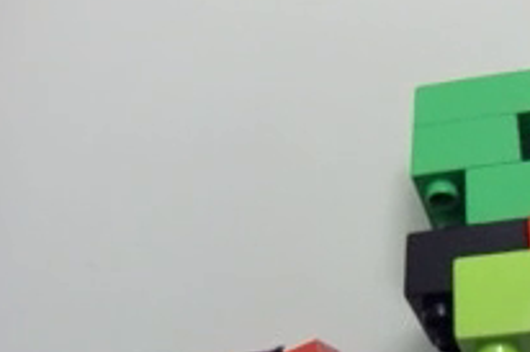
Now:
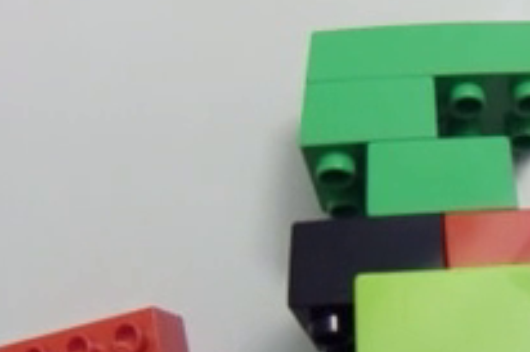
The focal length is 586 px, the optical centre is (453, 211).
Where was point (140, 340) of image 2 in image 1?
out of view
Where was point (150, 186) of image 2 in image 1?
[294, 248]
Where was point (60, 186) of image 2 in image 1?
[209, 262]
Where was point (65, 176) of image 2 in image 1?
[213, 252]
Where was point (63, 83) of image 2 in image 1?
[195, 177]
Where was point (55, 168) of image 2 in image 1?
[201, 248]
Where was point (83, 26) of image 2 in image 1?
[203, 127]
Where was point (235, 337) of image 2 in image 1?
out of view
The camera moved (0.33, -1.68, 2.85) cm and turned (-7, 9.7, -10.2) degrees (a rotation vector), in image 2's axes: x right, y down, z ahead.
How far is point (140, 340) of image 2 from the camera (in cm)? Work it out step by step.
In image 1: out of view, so can't triangulate
Depth: about 13.0 cm
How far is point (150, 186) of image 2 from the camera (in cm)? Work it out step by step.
In image 1: (294, 248)
Lens distortion: too large to triangulate
Depth: about 16.4 cm
